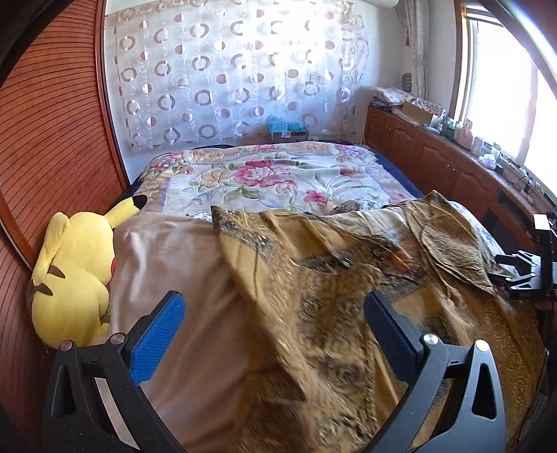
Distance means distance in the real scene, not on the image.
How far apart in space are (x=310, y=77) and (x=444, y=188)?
4.556 feet

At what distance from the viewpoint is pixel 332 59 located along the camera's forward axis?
133.9 cm

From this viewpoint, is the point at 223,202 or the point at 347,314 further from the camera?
the point at 223,202

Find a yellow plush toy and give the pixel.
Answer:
(73, 275)

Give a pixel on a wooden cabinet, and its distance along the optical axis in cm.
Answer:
(435, 164), 117.7 cm

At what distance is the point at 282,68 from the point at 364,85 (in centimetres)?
80.6

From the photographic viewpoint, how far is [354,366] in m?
0.15

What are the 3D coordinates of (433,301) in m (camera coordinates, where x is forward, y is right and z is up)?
(0.192, 0.187, -0.078)

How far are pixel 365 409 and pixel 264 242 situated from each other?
0.19 m

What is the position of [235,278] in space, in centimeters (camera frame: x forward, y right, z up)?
(14.7, -2.7, -3.1)

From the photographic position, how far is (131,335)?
67 millimetres

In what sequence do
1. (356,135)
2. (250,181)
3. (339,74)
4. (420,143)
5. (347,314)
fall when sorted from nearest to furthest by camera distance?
(347,314)
(250,181)
(420,143)
(339,74)
(356,135)

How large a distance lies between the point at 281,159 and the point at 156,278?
38.97 inches

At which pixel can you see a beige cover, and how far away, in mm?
(167, 265), 169 mm

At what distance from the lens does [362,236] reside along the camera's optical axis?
0.843 feet

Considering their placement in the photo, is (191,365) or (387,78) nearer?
(191,365)

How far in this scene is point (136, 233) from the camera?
0.631 feet

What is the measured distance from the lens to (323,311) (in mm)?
192

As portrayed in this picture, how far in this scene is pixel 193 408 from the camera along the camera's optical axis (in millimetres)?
99

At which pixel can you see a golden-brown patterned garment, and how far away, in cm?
[312, 272], 22.6 cm

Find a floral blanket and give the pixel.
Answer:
(264, 174)

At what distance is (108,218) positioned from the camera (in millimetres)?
447

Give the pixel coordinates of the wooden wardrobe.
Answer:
(52, 132)
